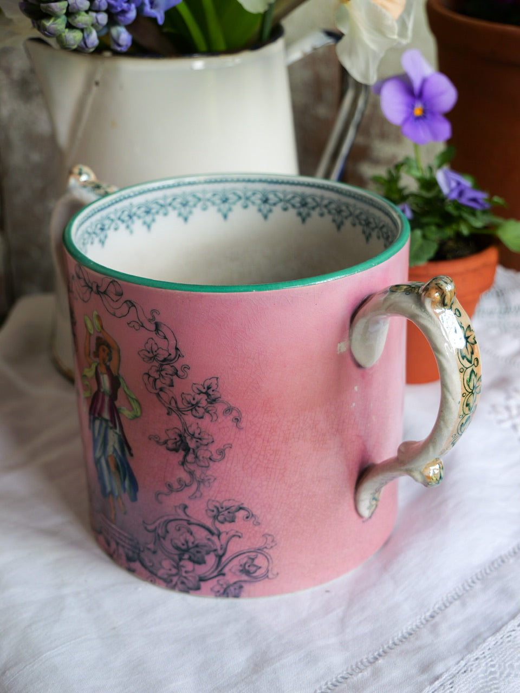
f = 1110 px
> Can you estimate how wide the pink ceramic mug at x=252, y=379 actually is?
Around 6.0 inches across.
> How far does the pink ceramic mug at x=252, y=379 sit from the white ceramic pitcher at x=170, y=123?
About 6.5 inches, straight-line.
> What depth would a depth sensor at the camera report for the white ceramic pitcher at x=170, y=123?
Depth: 19.8 inches.
